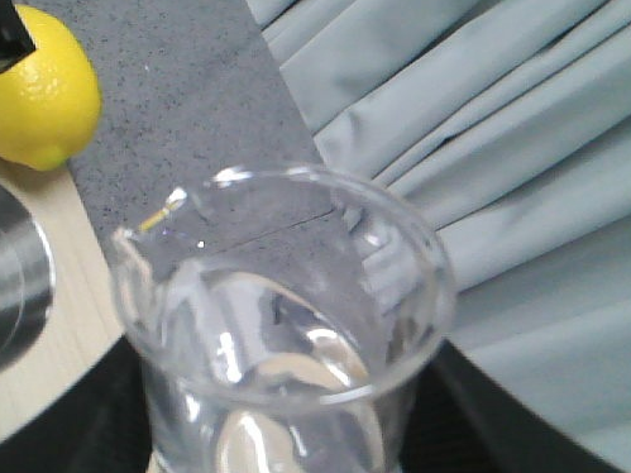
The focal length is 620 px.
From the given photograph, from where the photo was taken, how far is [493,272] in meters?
0.568

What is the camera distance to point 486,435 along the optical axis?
0.079 metres

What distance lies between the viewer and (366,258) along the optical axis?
0.115m

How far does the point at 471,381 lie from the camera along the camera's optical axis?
9.3cm

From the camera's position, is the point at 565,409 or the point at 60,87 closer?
the point at 60,87

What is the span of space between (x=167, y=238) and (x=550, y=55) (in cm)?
47.6

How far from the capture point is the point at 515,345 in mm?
569

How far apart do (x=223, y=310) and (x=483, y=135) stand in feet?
1.548

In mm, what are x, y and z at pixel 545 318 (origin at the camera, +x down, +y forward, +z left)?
(71, 563, -201)

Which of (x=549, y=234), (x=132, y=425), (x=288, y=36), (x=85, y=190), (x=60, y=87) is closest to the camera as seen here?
(x=132, y=425)

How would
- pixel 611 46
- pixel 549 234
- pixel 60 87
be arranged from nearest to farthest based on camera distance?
pixel 60 87
pixel 611 46
pixel 549 234

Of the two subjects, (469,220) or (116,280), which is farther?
(469,220)

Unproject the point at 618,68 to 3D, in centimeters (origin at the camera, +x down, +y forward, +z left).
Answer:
(-12.8, 48.0, -23.0)

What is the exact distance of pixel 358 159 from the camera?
61.4cm

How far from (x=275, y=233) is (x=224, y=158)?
1.328 ft

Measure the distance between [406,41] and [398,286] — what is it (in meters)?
0.514

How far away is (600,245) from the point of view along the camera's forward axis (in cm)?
54.7

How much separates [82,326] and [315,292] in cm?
24.3

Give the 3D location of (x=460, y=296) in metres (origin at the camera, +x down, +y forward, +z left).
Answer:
(0.057, 0.605, -0.138)

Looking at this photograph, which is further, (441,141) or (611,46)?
(441,141)

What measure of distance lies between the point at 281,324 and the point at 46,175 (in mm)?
272

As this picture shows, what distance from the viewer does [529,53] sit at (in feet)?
1.676

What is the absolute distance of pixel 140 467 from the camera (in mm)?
98
